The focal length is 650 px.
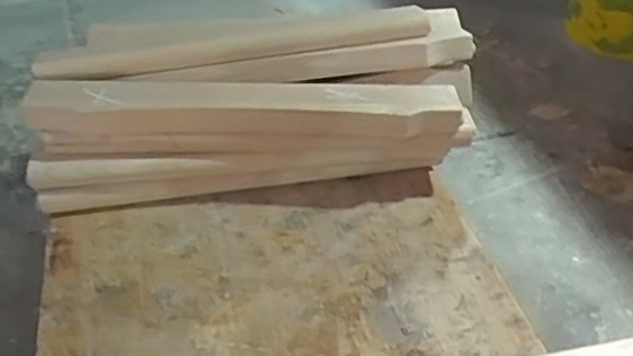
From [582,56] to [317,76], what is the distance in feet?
2.683

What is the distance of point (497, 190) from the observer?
990 mm

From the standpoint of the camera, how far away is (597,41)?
1.358 meters

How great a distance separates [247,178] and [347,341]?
0.772 ft

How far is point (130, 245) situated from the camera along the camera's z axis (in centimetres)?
70.8

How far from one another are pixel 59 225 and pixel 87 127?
115 mm

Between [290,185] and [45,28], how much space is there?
2.621 ft

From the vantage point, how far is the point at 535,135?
43.80 inches

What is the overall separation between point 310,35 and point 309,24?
32mm

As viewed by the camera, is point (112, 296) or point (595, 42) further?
point (595, 42)

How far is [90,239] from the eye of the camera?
710mm

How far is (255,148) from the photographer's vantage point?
0.732 metres

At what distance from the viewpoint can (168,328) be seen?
627 millimetres

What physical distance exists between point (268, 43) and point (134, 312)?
0.356m

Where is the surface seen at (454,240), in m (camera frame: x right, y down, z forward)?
(0.157, 0.071, 0.734)

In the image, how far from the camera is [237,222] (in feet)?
2.428

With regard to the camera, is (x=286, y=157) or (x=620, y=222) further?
(x=620, y=222)

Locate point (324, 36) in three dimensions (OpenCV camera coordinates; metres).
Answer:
(0.010, -0.175, 0.801)

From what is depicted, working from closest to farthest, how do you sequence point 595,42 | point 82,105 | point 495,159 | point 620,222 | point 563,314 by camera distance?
point 82,105 < point 563,314 < point 620,222 < point 495,159 < point 595,42

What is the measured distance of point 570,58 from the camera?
4.479 feet

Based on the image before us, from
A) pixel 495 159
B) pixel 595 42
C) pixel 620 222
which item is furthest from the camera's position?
pixel 595 42

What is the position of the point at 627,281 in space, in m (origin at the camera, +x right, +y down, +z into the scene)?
(0.412, 0.136, 0.855)

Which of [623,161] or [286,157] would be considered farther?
[623,161]
